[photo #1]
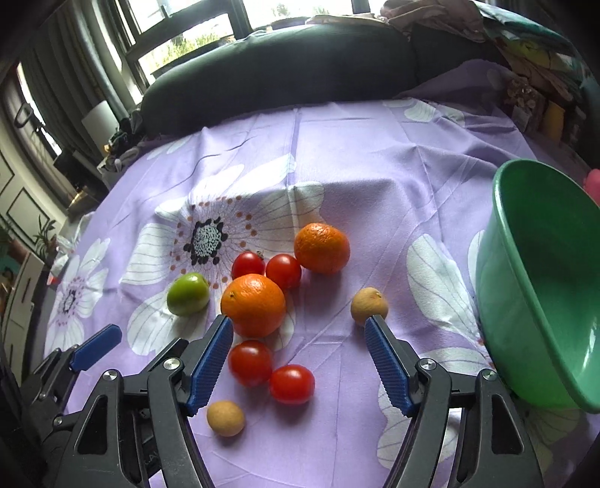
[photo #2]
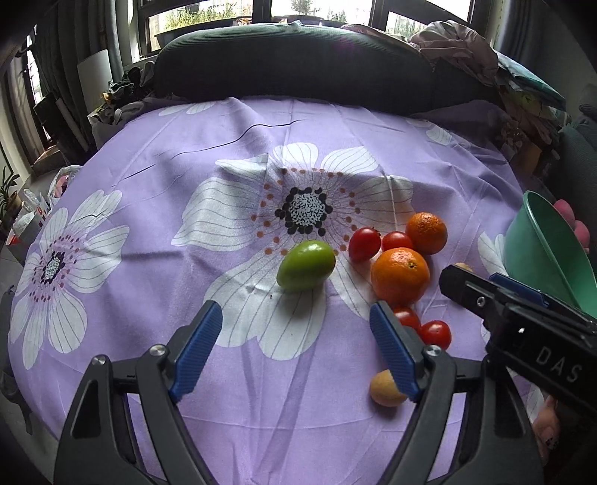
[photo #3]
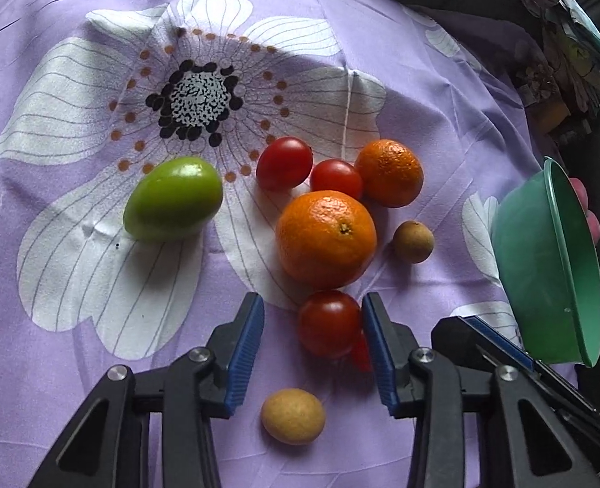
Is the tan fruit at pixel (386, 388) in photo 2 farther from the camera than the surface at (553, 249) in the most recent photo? no
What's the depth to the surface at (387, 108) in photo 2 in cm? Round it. 46
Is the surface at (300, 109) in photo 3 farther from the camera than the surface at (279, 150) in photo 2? no
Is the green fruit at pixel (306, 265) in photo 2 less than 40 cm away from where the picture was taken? yes
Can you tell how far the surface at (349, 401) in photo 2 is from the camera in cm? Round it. 12
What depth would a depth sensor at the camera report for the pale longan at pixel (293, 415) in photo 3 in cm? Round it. 10
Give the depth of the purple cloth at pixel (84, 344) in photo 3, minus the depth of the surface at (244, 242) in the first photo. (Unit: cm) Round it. -12
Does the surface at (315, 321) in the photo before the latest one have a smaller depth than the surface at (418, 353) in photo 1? no
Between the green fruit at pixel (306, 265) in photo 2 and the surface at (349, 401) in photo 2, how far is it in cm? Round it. 10
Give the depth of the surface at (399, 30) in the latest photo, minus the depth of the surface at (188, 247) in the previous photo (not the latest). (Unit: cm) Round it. 12
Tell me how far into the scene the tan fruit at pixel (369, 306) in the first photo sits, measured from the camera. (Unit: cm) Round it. 14
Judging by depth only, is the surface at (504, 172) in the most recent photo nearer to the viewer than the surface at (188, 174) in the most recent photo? no
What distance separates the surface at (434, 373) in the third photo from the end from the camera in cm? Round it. 6
